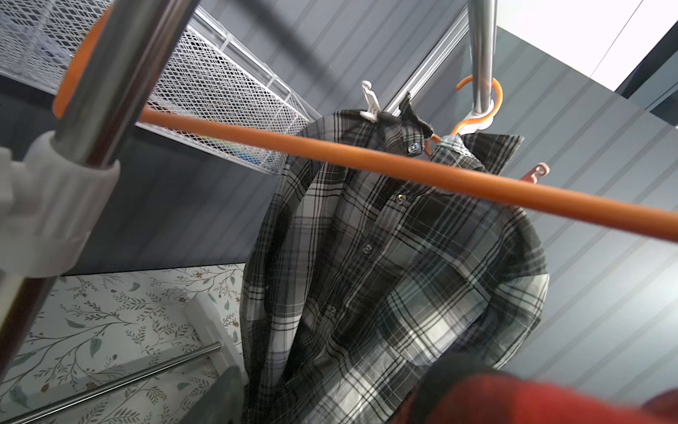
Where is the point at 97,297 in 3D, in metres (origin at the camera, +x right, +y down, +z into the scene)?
(-0.411, 0.137, 0.498)

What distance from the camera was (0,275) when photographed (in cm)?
11.1

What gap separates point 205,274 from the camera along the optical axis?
71.8 centimetres

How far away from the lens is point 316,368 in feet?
1.292

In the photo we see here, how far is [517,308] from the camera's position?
12.58 inches

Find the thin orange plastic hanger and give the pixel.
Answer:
[377,166]

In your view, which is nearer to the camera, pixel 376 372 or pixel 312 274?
pixel 376 372

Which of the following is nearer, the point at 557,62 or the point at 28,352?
the point at 28,352

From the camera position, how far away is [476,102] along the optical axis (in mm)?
372

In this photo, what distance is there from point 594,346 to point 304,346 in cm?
62.4

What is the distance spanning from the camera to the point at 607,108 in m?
0.619

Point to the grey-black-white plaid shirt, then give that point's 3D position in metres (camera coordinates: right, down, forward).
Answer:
(377,269), at (0.051, 0.072, 0.385)

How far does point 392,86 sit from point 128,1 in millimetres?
746

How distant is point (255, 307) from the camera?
0.426 metres

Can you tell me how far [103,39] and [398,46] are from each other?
27.10 inches

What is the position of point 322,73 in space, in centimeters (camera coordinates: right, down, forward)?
(-3.3, -25.6, 57.3)

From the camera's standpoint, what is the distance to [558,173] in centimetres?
64.7

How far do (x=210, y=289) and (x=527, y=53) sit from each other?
930 mm

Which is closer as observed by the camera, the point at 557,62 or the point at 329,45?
the point at 329,45
